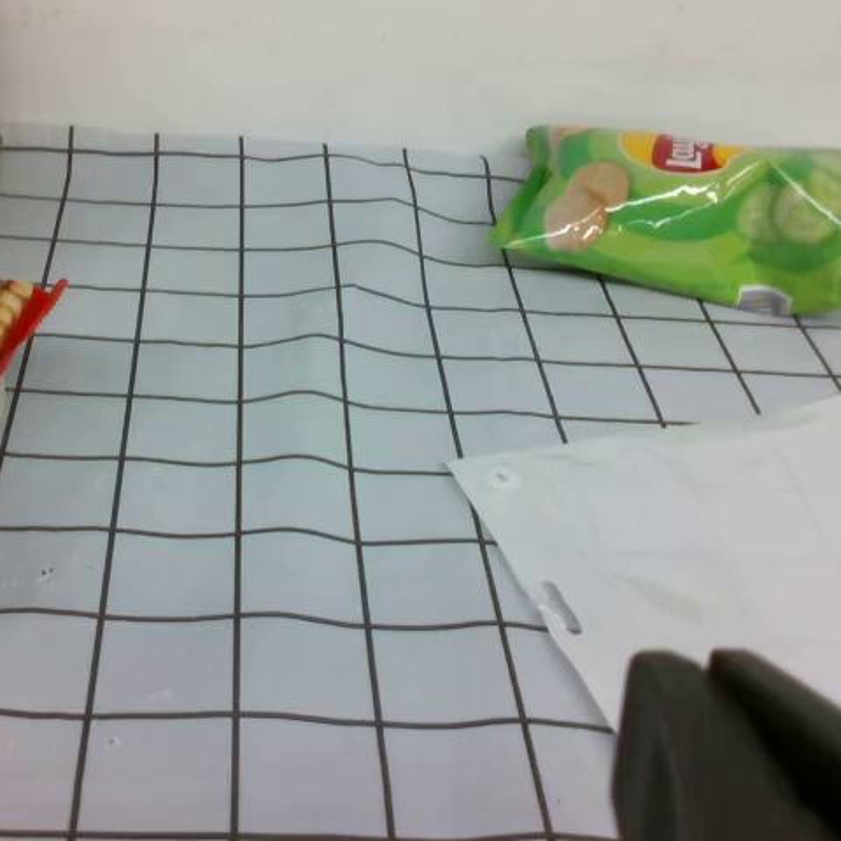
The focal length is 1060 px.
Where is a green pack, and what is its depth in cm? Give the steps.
Position in the image: (733, 226)
Edges: (664, 290), (679, 139)
Apparent size = √((679 − 664)² + (290 − 139)²) = 152 px
Physical size ≈ 7.8 cm
Distance = focal length × physical size ÷ apparent size = 1060 × 7.8 ÷ 152 = 54.4 cm
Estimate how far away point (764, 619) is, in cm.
41.2
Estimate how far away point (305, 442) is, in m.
0.46
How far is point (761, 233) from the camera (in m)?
0.54
